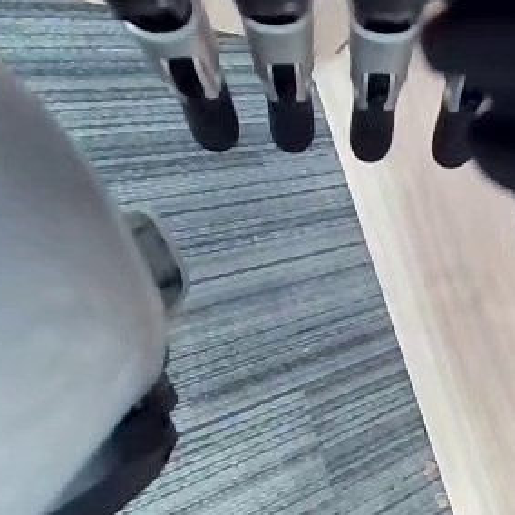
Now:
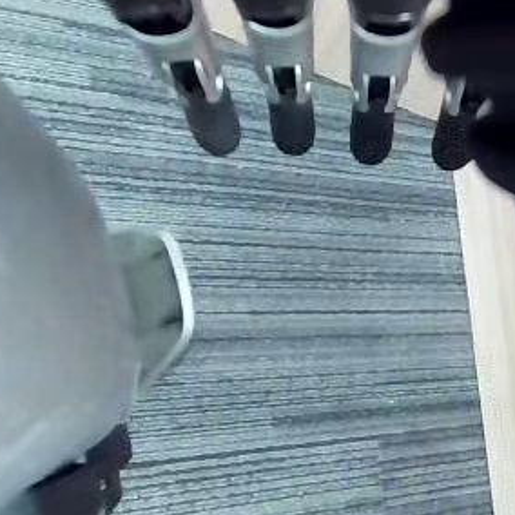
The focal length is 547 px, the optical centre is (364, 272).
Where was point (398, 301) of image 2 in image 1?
[292, 248]
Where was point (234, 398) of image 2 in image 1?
hidden
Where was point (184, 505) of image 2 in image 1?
hidden
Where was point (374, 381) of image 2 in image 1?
[285, 334]
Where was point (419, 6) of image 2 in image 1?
on the gripper
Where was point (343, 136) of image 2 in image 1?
hidden
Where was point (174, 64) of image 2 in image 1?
on the gripper
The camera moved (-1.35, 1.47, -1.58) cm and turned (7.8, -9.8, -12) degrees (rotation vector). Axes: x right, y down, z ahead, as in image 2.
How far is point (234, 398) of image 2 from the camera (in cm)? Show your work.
Match in image 1: hidden, so can't triangulate
Estimated depth ~ 44.6 cm
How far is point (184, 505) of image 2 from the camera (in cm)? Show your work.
Match in image 1: hidden, so can't triangulate
Estimated depth ~ 41.3 cm
